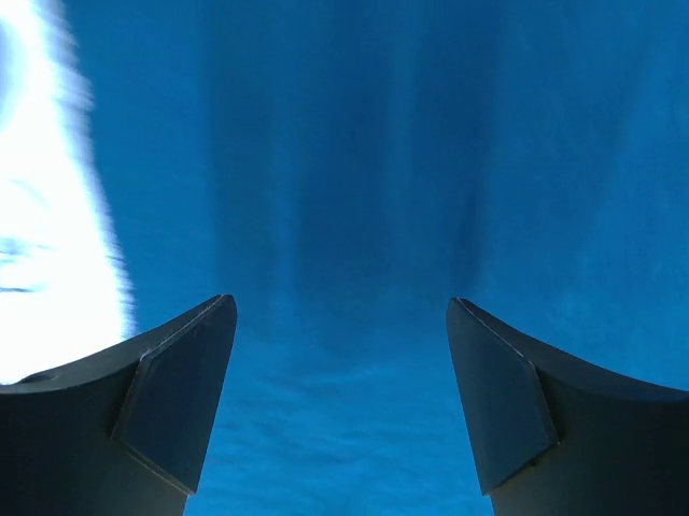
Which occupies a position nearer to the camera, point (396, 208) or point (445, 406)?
point (396, 208)

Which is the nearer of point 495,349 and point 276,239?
point 495,349

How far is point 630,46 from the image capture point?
0.403 ft

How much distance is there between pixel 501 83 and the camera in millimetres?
131

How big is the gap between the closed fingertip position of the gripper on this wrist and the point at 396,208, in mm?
42

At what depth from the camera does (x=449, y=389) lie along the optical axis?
0.18 meters

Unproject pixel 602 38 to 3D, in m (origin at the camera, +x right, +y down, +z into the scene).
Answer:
(0.076, -0.065, 0.123)

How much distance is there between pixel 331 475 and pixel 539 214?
16.2 cm

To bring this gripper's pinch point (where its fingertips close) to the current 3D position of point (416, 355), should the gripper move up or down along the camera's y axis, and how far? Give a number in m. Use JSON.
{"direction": "down", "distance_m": 0.023}

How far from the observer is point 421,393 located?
18.6 centimetres

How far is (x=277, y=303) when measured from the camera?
0.17 meters

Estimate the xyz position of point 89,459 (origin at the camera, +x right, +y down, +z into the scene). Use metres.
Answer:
(-0.042, 0.033, 0.068)

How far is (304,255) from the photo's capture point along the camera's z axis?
6.48 inches

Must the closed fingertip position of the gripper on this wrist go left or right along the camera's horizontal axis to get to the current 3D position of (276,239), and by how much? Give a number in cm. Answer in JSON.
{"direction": "left", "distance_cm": 2.4}

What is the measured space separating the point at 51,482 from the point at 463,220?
5.20 inches

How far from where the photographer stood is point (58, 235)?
0.570 ft

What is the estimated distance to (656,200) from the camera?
14.0cm

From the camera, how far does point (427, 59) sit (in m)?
0.13

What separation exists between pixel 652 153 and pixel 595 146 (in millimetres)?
18

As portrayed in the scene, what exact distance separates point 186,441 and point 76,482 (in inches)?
1.63

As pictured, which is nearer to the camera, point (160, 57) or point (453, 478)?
point (160, 57)

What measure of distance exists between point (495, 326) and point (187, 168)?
0.12m

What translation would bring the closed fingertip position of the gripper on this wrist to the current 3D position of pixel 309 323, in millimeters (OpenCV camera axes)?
(-13, 10, 28)

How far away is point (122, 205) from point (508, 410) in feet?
0.50

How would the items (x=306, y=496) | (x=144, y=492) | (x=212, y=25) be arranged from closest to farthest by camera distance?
(x=144, y=492) < (x=212, y=25) < (x=306, y=496)

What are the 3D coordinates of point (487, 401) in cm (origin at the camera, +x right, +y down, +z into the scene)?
(3.7, 3.7, 10.9)

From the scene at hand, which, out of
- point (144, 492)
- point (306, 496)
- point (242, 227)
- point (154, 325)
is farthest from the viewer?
point (306, 496)
